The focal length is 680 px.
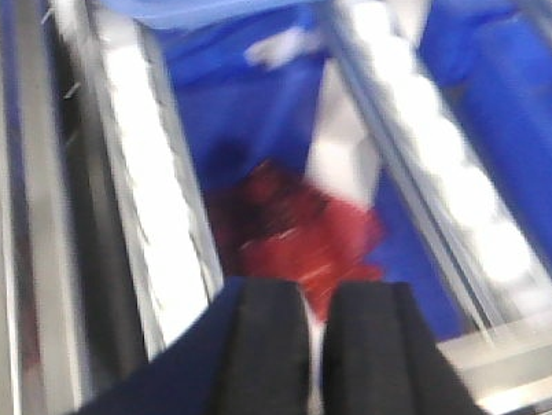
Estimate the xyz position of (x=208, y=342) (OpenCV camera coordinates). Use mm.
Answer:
(-9, 18, 90)

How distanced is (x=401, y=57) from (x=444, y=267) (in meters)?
0.135

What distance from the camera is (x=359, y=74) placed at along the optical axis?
426mm

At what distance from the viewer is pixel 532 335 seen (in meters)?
0.316

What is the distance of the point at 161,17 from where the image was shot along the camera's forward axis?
1.353ft

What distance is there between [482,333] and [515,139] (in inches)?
21.62

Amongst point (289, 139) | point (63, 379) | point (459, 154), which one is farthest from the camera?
point (289, 139)

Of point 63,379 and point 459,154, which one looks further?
point 459,154

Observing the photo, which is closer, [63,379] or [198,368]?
[198,368]

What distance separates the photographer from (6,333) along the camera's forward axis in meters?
0.289

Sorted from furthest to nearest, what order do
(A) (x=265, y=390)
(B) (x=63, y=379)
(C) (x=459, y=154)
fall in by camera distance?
(C) (x=459, y=154) > (B) (x=63, y=379) > (A) (x=265, y=390)

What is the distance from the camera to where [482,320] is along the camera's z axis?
13.21 inches

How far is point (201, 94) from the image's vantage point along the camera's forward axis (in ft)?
2.890

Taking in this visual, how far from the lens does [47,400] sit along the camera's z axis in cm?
28.2

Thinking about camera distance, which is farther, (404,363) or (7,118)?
(7,118)

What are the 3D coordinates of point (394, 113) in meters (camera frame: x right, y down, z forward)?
(0.071, -0.056, 0.401)

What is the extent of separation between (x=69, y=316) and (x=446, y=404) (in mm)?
266

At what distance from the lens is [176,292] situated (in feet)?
1.045

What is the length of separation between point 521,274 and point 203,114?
0.636 metres

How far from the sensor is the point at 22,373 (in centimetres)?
28.1

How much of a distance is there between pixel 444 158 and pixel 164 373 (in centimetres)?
30.9

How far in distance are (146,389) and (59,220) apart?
28.9cm

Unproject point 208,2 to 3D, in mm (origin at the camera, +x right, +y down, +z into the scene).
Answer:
(-42, -127, 418)
